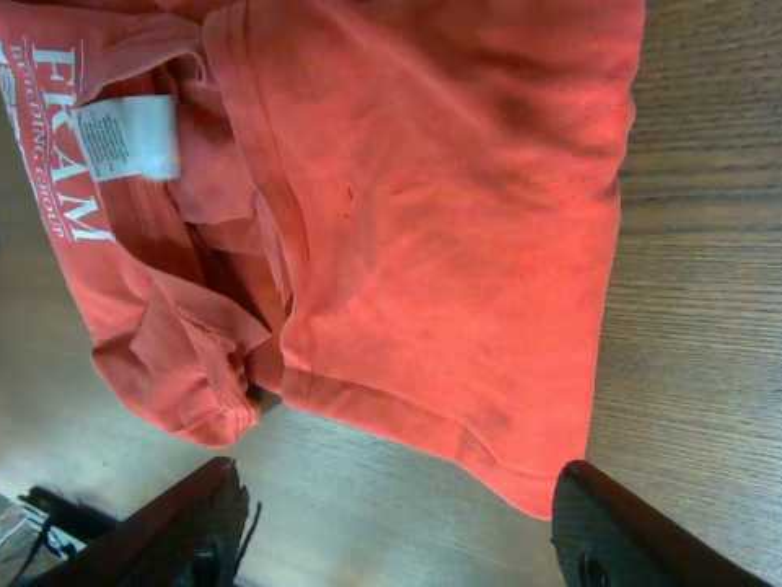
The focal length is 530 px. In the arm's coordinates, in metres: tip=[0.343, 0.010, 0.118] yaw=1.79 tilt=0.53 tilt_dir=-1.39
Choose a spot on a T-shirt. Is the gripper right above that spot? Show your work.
T-shirt: at (360, 266)
Where the gripper would land: (547, 299)
Error right in the picture: about -0.078 m
Error up in the picture: about -0.007 m, after correcting for the viewing angle (in raw pixels, the point is above the landing spot)
Picture right, in the arm's axes = (cos(yaw), sin(yaw)) = (cos(1.79), sin(1.79)) = (-0.217, 0.976)
Picture up, in the arm's axes = (-sin(yaw), cos(yaw)) = (-0.976, -0.217)
Move = error right * picture right + error up * picture up = -0.078 * (-0.217, 0.976) + (-0.007) * (-0.976, -0.217) = (0.024, -0.075) m
Target = tip + move = (0.343, 0.010) + (0.024, -0.075) = (0.367, -0.065) m
Distance to move = sqrt(0.024^2 + (-0.075)^2) = 0.079 m
Lined up (within 0.02 m)? 0.079 >= 0.02, so no
